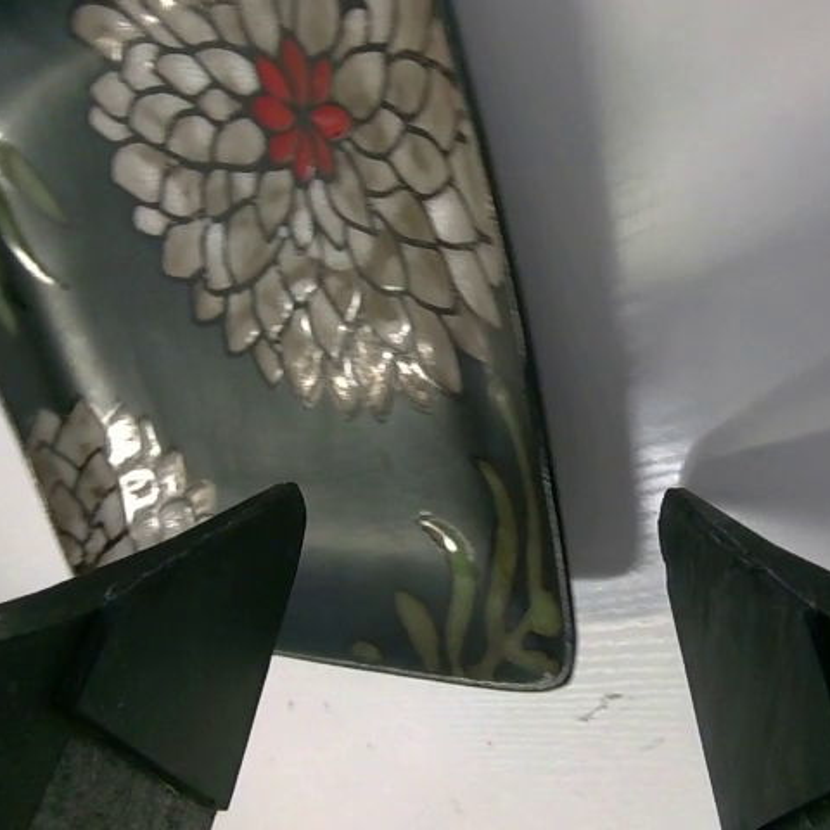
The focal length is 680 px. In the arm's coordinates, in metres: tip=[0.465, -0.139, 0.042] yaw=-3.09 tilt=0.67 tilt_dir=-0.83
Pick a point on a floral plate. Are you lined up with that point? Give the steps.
Floral plate: at (227, 272)
Spot straight below the gripper: (503, 474)
Offset right in the image ≈ -0.084 m
Offset up in the image ≈ 0.041 m
Image right, in the arm's axes = (cos(yaw), sin(yaw)) = (cos(-3.09), sin(-3.09)) = (-0.999, -0.052)
Image up, in the arm's axes = (-sin(yaw), cos(yaw)) = (0.052, -0.999)
Move = offset right × image right + offset up × image up = -0.084 × (-0.999, -0.052) + 0.041 × (0.052, -0.999) = (0.086, -0.037) m
New position = tip + move = (0.465, -0.139) + (0.086, -0.037) = (0.551, -0.176) m
Distance to move = √(0.086² + (-0.037)²) = 0.094 m
Lined up (within 0.02 m)? 0.094 ≥ 0.02, so no
